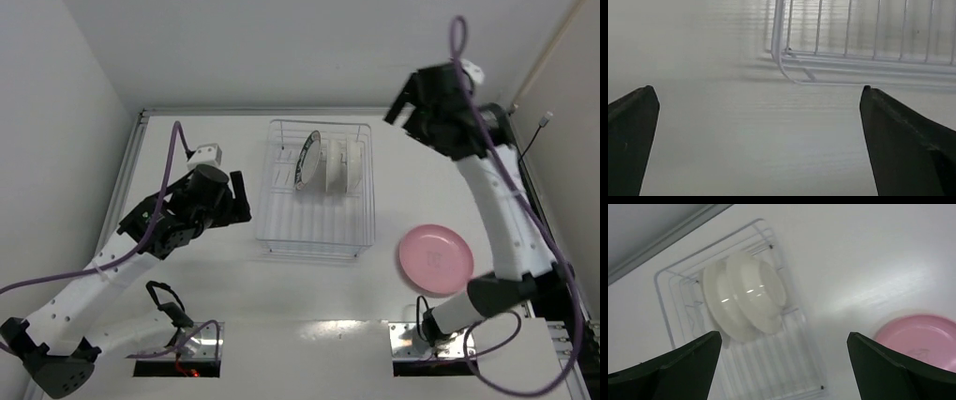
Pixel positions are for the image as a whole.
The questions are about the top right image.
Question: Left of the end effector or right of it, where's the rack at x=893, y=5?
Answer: right

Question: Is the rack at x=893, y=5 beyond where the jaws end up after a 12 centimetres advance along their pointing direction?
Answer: yep

